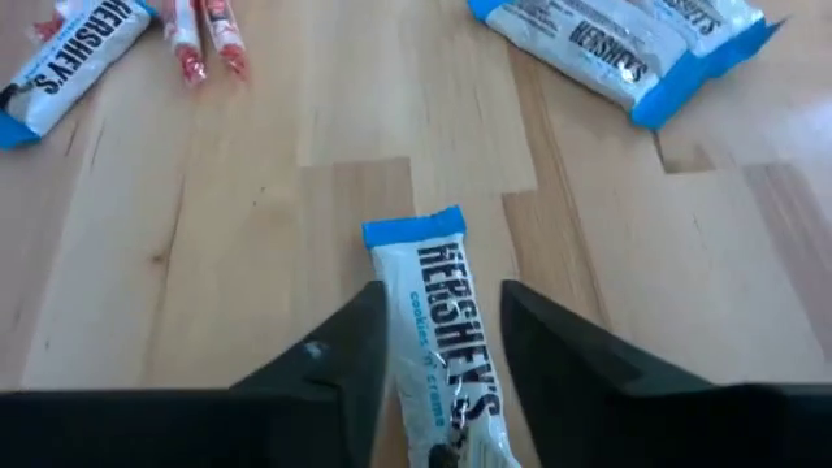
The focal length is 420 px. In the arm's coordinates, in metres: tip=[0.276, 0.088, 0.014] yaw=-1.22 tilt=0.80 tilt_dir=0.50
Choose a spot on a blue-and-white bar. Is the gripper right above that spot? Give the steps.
Blue-and-white bar: pixel (442, 339)
Spot straight below the gripper: (458, 318)
Offset right in the picture ≈ -0.005 m
Offset up in the picture ≈ -0.007 m
Picture right, in the arm's axes = (cos(yaw), sin(yaw)) = (cos(-1.22), sin(-1.22)) = (0.344, -0.939)
Picture up, in the arm's axes = (-sin(yaw), cos(yaw)) = (0.939, 0.344)
Move = offset right * picture right + offset up * picture up = -0.005 * (0.344, -0.939) + (-0.007) * (0.939, 0.344) = (-0.008, 0.002) m
Goal = tip + move = (0.276, 0.088) + (-0.008, 0.002) = (0.268, 0.090) m
Distance to move = sqrt((-0.008)^2 + 0.002^2) = 0.008 m
Lined up (within 0.02 m)? 0.008 < 0.02, so yes
